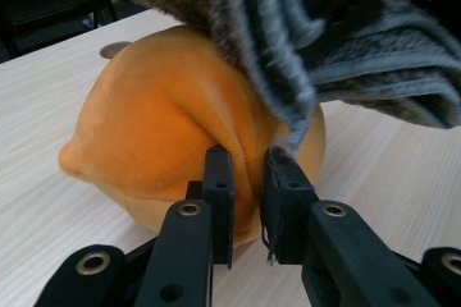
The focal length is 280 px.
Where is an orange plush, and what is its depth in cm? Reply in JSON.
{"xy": [173, 104], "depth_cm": 9.7}
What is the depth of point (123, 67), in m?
0.10
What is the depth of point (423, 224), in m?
0.19
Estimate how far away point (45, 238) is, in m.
0.19
